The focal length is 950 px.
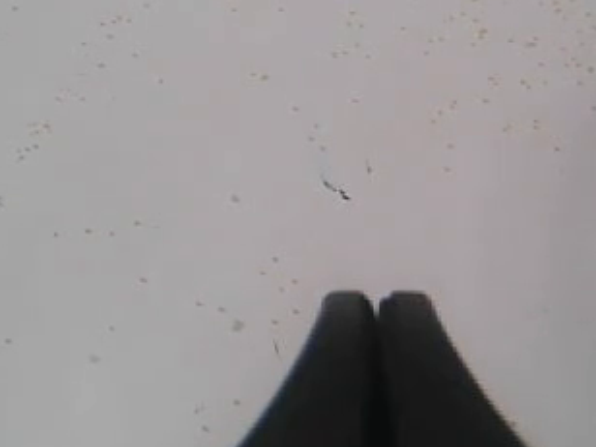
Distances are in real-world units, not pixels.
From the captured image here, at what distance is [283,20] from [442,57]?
0.08 metres

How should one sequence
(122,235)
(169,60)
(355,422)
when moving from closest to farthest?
1. (355,422)
2. (122,235)
3. (169,60)

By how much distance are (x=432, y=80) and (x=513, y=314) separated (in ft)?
0.36

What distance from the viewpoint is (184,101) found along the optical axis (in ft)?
1.39

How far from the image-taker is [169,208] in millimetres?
405

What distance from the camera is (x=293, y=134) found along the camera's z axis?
0.41 m

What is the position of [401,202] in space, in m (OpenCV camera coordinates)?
(0.043, -0.009, 0.397)

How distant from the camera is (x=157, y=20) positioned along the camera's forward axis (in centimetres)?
44.3

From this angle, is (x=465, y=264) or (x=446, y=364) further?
(x=465, y=264)

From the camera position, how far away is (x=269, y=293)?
387mm

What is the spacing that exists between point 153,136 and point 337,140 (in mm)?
80

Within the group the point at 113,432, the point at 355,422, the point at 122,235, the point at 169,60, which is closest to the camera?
the point at 355,422

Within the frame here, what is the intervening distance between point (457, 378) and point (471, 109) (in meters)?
0.33

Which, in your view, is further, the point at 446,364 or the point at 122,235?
the point at 122,235

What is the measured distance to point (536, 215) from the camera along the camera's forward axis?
1.274ft

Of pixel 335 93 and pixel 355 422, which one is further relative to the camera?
pixel 335 93

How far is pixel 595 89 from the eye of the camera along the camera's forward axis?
16.08 inches

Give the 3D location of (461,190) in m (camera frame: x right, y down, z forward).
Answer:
(0.068, -0.014, 0.396)

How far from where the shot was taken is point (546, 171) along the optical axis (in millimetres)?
396

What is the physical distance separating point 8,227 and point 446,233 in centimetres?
18.1

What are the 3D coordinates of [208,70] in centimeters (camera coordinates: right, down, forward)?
(-4.1, -6.9, 43.0)

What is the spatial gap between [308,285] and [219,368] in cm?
4.6

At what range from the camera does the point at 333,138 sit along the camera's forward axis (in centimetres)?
41.1
